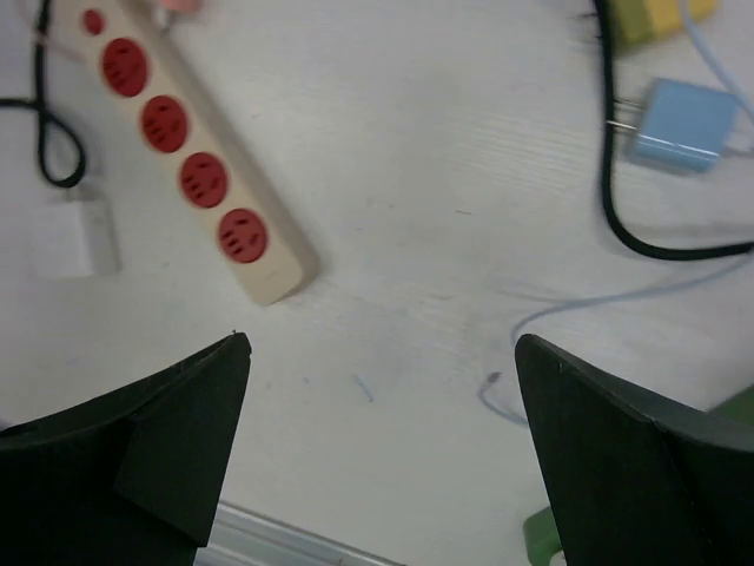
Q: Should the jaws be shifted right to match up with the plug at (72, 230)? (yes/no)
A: No.
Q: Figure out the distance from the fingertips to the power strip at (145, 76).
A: 267 millimetres.
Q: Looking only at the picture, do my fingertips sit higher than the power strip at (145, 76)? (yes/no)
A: No.
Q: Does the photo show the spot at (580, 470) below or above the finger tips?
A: Below.
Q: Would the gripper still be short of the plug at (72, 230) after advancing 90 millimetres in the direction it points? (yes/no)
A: Yes.
